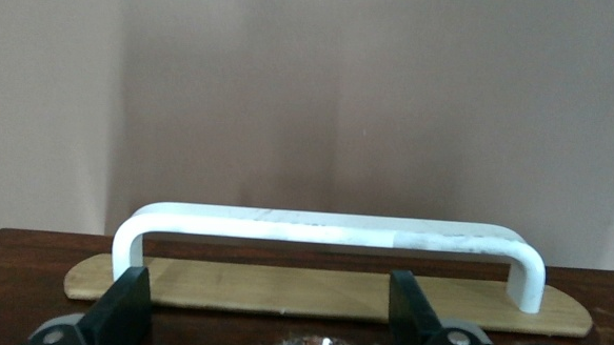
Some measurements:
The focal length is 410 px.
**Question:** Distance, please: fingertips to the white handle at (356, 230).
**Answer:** ~43 millimetres

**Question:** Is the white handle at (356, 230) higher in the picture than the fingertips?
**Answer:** yes

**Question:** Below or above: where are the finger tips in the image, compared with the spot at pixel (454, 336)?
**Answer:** above

